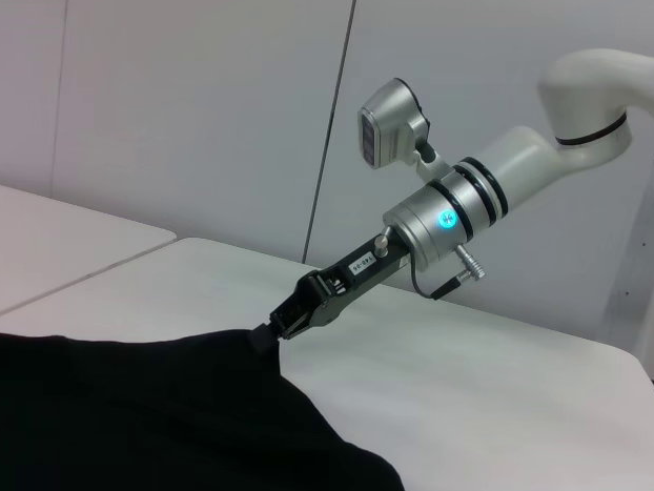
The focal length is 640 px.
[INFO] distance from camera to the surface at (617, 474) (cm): 48.5
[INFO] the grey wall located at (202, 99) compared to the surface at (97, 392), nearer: surface at (97, 392)
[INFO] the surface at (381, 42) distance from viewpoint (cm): 80.7
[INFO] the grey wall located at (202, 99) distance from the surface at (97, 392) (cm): 51.9
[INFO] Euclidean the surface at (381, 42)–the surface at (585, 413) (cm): 49.2
